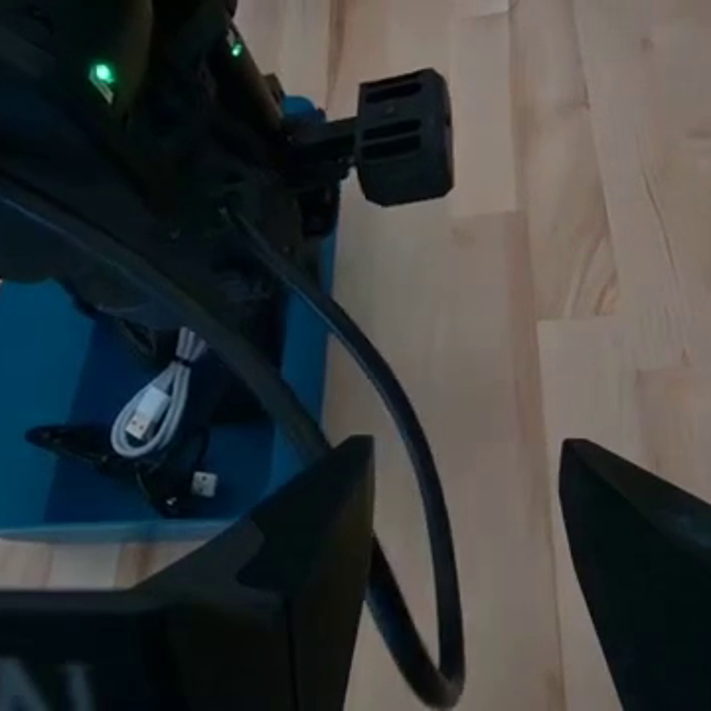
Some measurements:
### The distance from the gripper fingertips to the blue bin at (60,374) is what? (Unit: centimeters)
37.1 cm.

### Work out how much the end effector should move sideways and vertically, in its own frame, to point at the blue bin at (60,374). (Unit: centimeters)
Left 23.5 cm / down 8.7 cm.

